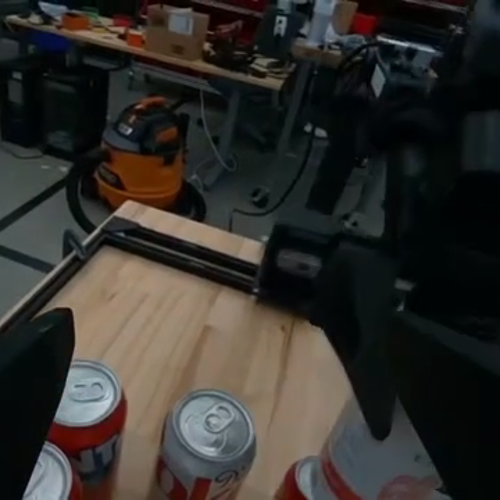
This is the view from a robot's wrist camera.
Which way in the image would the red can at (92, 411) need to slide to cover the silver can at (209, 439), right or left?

Right

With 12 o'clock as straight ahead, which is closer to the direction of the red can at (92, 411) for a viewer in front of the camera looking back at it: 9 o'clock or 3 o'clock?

3 o'clock

